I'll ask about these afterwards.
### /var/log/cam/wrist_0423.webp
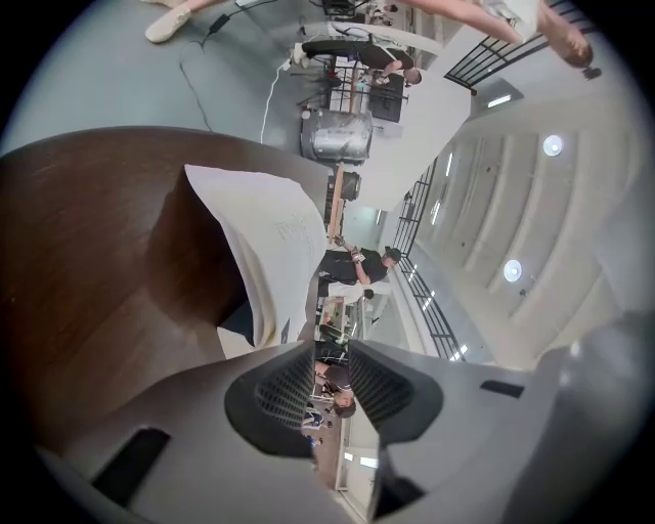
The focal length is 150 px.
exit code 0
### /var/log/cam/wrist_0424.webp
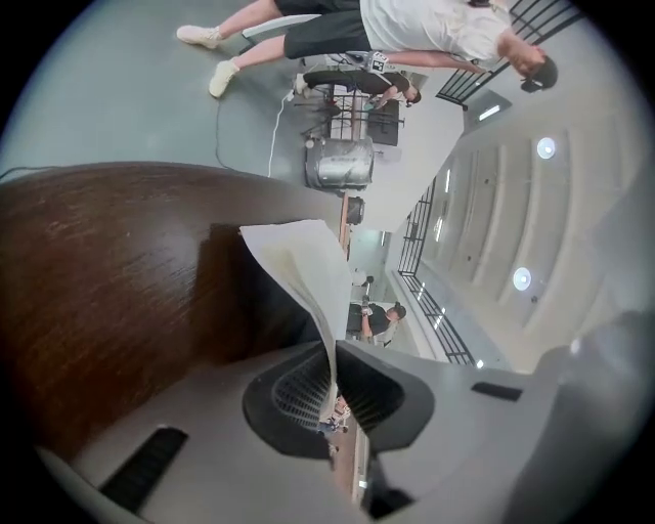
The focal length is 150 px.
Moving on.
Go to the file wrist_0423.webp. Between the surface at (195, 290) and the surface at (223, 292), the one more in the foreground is the surface at (195, 290).
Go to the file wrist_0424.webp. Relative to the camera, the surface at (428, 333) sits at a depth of 2709mm.
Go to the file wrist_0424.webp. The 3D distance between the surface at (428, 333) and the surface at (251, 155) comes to 3888mm.
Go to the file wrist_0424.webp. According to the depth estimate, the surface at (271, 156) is 1275mm from the camera.
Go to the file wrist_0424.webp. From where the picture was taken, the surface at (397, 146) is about 3046mm away.
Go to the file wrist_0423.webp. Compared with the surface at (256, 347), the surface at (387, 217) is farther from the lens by 5016mm.
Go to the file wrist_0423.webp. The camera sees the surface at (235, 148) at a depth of 114mm.
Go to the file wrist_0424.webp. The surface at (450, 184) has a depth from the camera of 6180mm.
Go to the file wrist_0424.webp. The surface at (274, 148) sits 1292mm from the camera.
